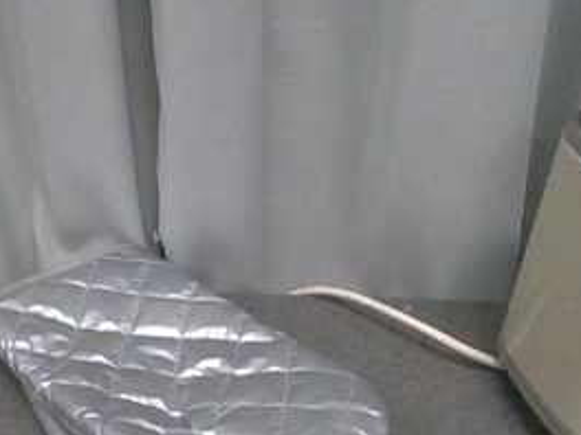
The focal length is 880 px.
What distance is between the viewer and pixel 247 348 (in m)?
0.549

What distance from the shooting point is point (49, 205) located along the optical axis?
62.8 cm

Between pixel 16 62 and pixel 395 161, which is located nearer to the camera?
pixel 16 62

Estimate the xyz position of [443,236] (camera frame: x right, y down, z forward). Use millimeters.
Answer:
(110, 15, 673)

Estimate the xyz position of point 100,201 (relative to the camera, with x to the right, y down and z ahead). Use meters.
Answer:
(-0.137, -0.012, 0.626)

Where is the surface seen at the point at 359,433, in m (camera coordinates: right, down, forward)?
(0.037, 0.116, 0.473)

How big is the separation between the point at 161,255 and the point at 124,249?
1.23 inches

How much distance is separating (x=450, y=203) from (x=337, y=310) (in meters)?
0.113

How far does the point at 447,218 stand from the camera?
66.6 centimetres

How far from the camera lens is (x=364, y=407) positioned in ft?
1.618

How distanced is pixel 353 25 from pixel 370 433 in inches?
10.71

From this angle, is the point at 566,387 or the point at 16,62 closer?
the point at 566,387

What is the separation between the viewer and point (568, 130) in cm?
54.2

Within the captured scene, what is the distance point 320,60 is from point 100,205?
7.19 inches

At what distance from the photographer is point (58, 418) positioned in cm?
48.6

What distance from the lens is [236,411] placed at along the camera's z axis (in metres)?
0.490

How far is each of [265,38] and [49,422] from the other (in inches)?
11.20

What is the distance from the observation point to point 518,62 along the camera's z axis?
2.011 ft

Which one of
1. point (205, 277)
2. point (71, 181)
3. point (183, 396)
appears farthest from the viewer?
point (205, 277)

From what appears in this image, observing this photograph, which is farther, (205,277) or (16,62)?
(205,277)

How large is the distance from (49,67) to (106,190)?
0.097 m

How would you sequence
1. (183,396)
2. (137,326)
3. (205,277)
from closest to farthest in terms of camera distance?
(183,396), (137,326), (205,277)

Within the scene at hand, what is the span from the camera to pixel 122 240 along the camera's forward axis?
0.644 metres
